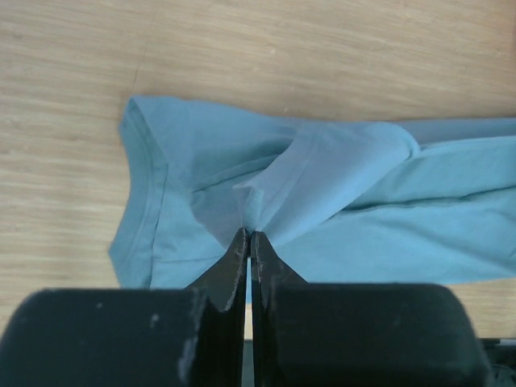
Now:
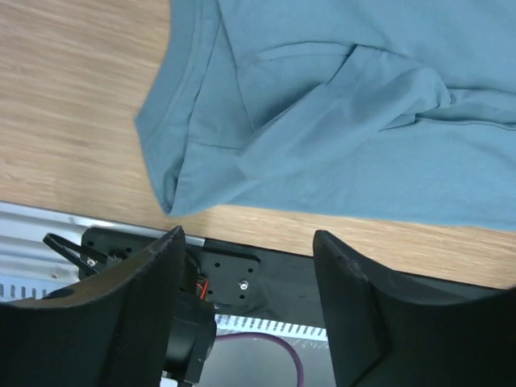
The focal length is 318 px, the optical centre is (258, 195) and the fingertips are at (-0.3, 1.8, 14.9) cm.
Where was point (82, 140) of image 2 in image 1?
[65, 275]
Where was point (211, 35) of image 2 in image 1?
[162, 181]
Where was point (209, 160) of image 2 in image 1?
[173, 274]
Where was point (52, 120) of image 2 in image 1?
[39, 263]
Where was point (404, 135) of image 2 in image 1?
[327, 226]
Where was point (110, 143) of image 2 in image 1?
[89, 273]
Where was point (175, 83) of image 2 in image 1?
[138, 219]
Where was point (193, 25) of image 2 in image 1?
[147, 176]
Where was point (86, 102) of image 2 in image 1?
[67, 244]
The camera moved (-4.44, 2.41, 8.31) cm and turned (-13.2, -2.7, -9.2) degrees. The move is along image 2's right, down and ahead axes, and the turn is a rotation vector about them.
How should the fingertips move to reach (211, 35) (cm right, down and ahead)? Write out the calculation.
In image 1: (162, 181)
Lens distortion: small
Without the rotation = (162, 181) rotated by (13.2, 2.7, 9.2) degrees = (184, 92)
Shift in y = 92 - 35 = 57 px
Pixels from centre = 92 - 195 = -103 px
Depth = (focal length * move down - pixels from centre * move ahead) / shift = (318 * 2.41 - (-103) * 8.31) / 57 = (766.38 - (-855.93)) / 57 = 1622.31 / 57 = 28.5 cm
Right of the camera ~ -4.3 cm
Down from the camera ~ -14.6 cm
Offset = (right, down, depth) - fingertips = (-4.3, -14.6, 28.5) - (-0.3, 1.8, 14.9) = (-4.0, -16.4, 13.6) cm
If I closed now, would that point be between the fingertips? no
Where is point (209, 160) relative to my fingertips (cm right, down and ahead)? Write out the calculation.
In image 1: (173, 274)
Lens distortion: small
Without the rotation = (173, 274) rotated by (13.2, 2.7, 9.2) degrees = (185, 186)
Shift in y = 186 - 160 = 26 px
Pixels from centre = 186 - 195 = -9 px
Depth = (focal length * move down - pixels from centre * move ahead) / shift = (318 * 2.41 - (-9) * 8.31) / 26 = (766.38 - (-74.79)) / 26 = 841.17 / 26 = 32.4 cm
Right of the camera = (x - centre x) * depth / focal length = (209 - 258) * 32.4 / 318 = -5.0 cm
Down from the camera = (y - centre y) * depth / focal length = (160 - 195) * 32.4 / 318 = -3.6 cm
Offset = (right, down, depth) - fingertips = (-5.0, -3.6, 32.4) - (-0.3, 1.8, 14.9) = (-4.7, -5.4, 17.5) cm
If I closed now, would that point be between the fingertips? no
